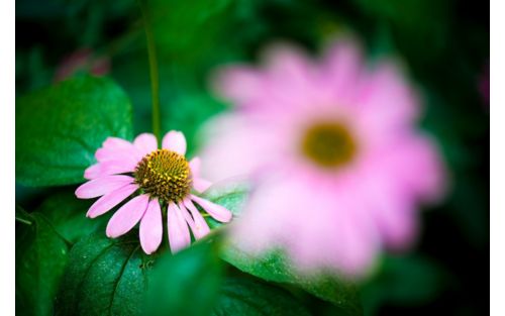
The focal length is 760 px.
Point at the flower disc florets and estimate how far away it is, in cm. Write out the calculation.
Pixel: (164, 176)
Edges: (138, 164), (190, 188)
Apparent size = sqrt((190 - 138)^2 + (188 - 164)^2) = 57 px
Real size: about 2.6 cm
Depth = focal length * real size / apparent size = 760 * 2.6 / 57 = 34.7 cm
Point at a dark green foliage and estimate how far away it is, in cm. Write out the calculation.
Pixel: (67, 129)
Edges: (16, 170), (118, 87)
Apparent size = sqrt((118 - 16)^2 + (170 - 87)^2) = 132 px
Real size: about 6.9 cm
Depth = focal length * real size / apparent size = 760 * 6.9 / 132 = 39.7 cm
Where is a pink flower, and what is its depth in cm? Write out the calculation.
Pixel: (323, 155)
Edges: (226, 67), (410, 242)
Apparent size = sqrt((410 - 226)^2 + (242 - 67)^2) = 254 px
Real size: about 9.9 cm
Depth = focal length * real size / apparent size = 760 * 9.9 / 254 = 29.6 cm
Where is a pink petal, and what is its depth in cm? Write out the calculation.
Pixel: (102, 186)
Edges: (76, 194), (132, 178)
Apparent size = sqrt((132 - 76)^2 + (194 - 178)^2) = 58 px
Real size: about 2.6 cm
Depth = focal length * real size / apparent size = 760 * 2.6 / 58 = 34.1 cm
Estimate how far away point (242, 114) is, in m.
0.309
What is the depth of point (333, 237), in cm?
28.8
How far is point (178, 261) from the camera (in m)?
0.300
